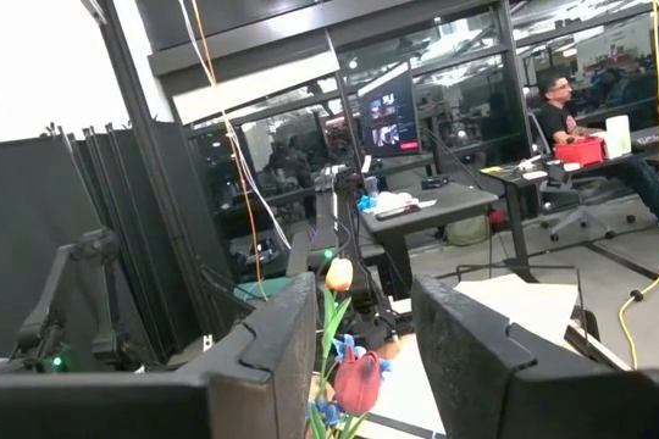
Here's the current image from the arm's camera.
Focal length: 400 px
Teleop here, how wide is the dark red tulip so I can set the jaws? 0.034 m.
